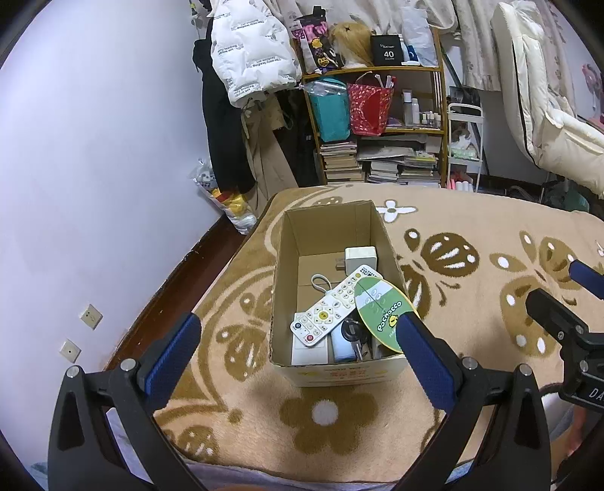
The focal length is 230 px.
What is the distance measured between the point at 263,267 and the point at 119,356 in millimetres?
949

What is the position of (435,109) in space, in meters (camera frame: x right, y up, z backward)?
(0.744, 0.751, -0.949)

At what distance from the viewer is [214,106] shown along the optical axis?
0.88 meters

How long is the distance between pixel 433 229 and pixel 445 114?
2.676 feet

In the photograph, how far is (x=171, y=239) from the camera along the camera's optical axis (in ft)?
3.50

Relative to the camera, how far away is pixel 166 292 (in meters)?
1.03

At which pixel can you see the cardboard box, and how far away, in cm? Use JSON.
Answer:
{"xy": [332, 372], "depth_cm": 20.8}

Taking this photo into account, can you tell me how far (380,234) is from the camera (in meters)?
0.32

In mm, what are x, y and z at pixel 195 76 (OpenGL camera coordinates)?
(-576, 949, -942)

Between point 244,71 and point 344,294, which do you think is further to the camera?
point 244,71

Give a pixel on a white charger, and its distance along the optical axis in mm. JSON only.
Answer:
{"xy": [361, 259], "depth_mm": 348}

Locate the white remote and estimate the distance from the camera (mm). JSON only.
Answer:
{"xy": [332, 306], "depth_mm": 297}

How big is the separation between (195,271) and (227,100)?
898 millimetres

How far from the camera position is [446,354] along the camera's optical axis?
66 millimetres

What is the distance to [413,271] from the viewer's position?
36.0cm

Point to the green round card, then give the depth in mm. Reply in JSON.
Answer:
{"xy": [385, 314], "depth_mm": 229}

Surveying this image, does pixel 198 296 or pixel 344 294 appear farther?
pixel 198 296

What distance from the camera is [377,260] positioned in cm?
35.1

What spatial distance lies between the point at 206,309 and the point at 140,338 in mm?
811

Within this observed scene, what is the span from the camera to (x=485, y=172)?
1083 mm

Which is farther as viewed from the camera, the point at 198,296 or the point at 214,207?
the point at 214,207
